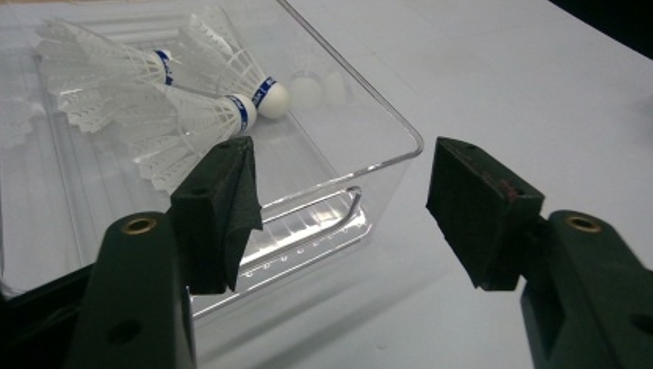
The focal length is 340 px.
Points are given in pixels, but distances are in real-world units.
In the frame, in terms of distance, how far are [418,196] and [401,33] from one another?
0.240 m

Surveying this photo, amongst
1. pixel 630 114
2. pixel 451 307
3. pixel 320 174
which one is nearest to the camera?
pixel 451 307

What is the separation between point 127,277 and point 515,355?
0.197 m

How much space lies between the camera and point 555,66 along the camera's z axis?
0.411 m

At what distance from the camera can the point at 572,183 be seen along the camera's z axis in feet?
0.907

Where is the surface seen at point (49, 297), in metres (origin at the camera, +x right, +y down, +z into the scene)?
(-0.053, 0.022, 0.064)

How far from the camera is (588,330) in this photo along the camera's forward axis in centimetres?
5.3

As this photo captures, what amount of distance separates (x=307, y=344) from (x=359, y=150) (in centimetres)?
14.1

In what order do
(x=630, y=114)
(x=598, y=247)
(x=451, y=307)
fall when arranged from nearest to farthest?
(x=598, y=247), (x=451, y=307), (x=630, y=114)

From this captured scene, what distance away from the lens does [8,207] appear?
7.14 inches

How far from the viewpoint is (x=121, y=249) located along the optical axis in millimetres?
67

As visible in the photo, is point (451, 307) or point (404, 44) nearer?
point (451, 307)

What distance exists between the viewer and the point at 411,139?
0.159 metres

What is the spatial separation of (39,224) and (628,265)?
0.775 ft

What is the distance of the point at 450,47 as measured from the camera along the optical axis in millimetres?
391

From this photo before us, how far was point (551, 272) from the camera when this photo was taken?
69mm

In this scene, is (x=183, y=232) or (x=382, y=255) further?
(x=382, y=255)

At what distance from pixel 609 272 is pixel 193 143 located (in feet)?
0.675

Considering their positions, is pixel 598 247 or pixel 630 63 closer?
pixel 598 247

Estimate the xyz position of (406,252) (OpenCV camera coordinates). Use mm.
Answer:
(49, 42, 208)

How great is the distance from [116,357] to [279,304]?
0.134 meters

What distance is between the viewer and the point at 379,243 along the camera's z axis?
0.209 m

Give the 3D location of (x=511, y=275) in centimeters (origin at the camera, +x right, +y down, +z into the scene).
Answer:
(4.6, 2.3, 8.4)
